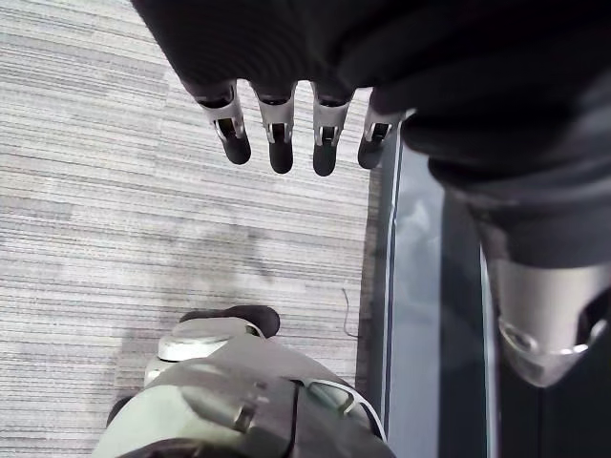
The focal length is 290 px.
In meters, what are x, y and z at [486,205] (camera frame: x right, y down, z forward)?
(0.040, -0.007, 0.067)

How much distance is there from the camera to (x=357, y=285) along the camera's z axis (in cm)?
60.4

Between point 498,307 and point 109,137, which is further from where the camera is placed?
point 109,137

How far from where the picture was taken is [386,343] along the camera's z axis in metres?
0.472

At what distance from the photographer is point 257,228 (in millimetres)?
571

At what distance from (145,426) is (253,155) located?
520mm

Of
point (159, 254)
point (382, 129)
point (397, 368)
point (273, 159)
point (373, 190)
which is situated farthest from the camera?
point (373, 190)

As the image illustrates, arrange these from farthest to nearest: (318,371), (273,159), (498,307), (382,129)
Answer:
(318,371) → (273,159) → (382,129) → (498,307)

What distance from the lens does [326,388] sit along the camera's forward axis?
18.0 centimetres

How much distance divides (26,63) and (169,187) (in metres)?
0.329

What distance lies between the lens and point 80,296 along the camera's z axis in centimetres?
49.1

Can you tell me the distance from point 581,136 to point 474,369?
0.556 m

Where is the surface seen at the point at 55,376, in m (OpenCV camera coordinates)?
(-0.426, 0.228, 0.473)

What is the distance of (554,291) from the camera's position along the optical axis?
73 mm

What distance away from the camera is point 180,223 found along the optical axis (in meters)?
0.540

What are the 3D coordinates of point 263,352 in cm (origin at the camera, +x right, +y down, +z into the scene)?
(-3.8, 8.4, 21.3)

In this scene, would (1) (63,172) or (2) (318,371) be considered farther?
(1) (63,172)

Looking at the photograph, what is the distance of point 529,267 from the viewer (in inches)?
2.83

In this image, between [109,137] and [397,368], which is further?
[109,137]

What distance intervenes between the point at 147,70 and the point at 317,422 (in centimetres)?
66.8

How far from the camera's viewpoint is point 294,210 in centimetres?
59.2

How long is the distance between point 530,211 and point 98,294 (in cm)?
61.1

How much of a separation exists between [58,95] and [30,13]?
0.173 meters
